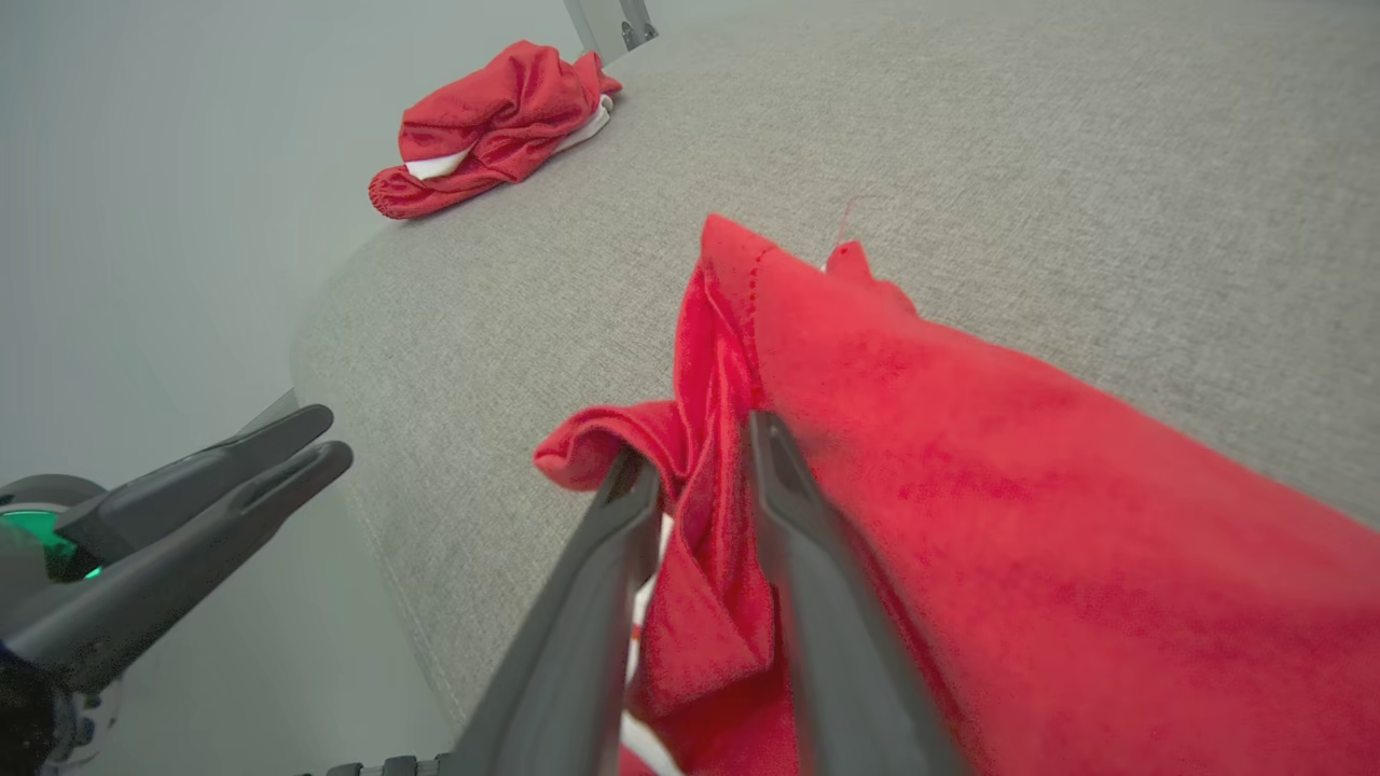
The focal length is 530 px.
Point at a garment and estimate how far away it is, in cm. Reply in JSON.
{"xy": [524, 109], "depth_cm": 33.1}
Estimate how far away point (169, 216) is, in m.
0.684
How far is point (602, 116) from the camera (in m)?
0.362
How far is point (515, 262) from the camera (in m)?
0.293
